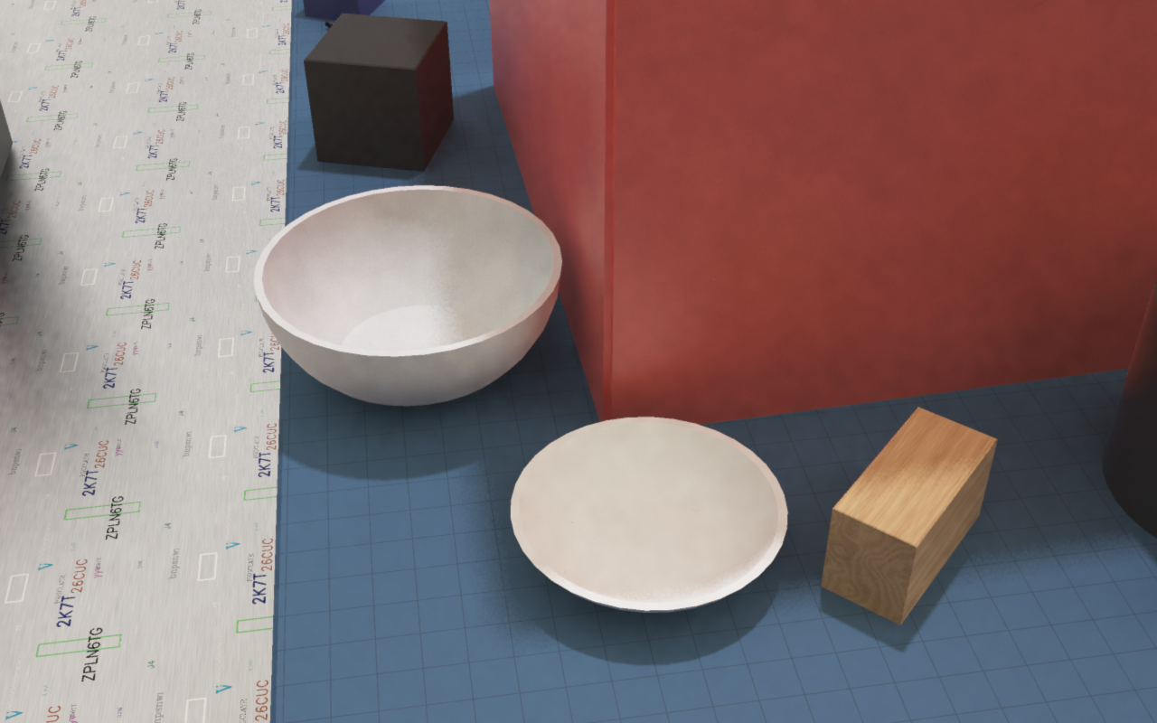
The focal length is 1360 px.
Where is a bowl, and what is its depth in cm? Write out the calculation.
Location: (649, 514)
Opposite edges: (511, 514), (786, 514)
Size in the image = 786 - 511 = 275 px
Physical size ≈ 9.0 cm
Depth = focal length · physical size / size in the image = 1360 · 9.0 / 275 = 44.5 cm
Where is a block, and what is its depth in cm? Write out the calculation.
Location: (380, 91)
Opposite edges: (372, 166), (384, 17)
Size in the image = √((384 - 372)² + (166 - 17)²) = 149 px
Physical size ≈ 7.5 cm
Depth = focal length · physical size / size in the image = 1360 · 7.5 / 149 = 68.5 cm
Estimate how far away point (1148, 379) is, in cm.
44.6
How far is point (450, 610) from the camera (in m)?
0.437
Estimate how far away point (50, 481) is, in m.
1.566
